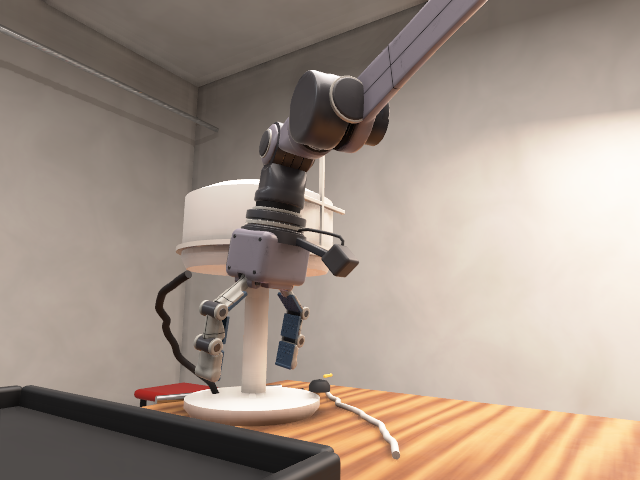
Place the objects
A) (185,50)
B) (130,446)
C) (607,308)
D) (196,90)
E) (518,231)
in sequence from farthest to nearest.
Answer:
(196,90)
(185,50)
(518,231)
(607,308)
(130,446)

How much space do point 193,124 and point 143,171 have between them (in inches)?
25.42

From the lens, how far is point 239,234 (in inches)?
17.60

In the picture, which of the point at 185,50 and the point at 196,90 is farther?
the point at 196,90

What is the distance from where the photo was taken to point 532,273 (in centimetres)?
207.6

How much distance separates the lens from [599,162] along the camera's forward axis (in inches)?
78.44

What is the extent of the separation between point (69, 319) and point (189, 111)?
1.779 meters

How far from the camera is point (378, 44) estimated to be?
8.944 feet

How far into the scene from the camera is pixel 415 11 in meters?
2.618

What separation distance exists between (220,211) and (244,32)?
8.370ft

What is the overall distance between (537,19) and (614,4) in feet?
1.051

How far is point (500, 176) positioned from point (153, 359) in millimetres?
2486

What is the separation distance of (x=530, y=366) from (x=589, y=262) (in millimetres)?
528

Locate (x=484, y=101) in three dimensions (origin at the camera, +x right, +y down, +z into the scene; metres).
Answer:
(0.849, -0.715, 2.317)

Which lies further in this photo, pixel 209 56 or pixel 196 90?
pixel 196 90

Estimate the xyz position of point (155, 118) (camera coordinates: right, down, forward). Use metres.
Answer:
(-1.190, -0.879, 3.248)

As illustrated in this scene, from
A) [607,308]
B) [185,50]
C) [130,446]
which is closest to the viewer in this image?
[130,446]

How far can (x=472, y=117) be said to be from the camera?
7.674 feet

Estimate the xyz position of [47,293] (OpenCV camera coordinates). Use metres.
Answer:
(-1.542, 0.303, 2.540)

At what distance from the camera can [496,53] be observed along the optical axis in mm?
2318

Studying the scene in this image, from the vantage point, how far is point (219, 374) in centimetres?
41.0

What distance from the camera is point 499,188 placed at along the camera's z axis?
7.258ft
